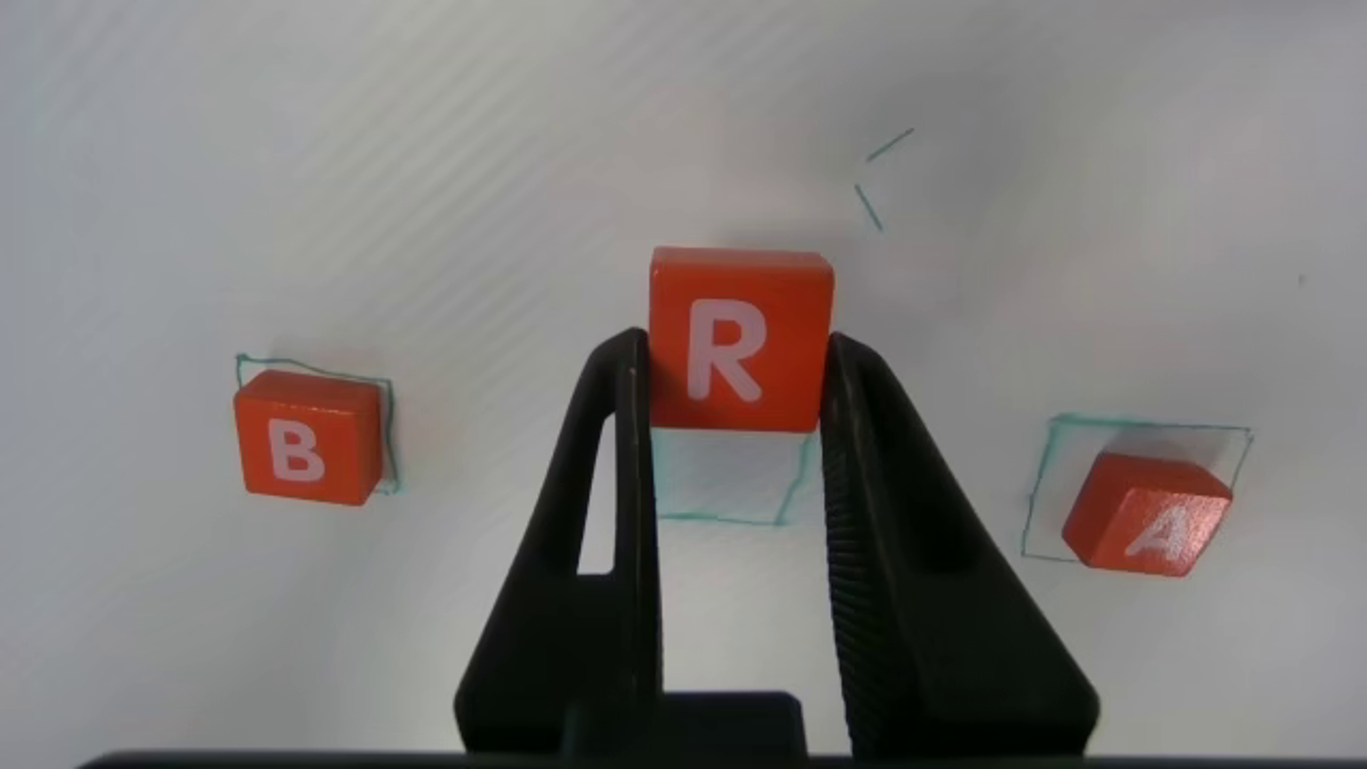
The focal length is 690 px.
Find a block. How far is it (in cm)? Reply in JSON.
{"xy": [737, 300], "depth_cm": 11.2}
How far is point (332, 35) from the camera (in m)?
0.143
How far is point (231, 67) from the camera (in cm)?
14.6
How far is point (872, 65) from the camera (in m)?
0.146
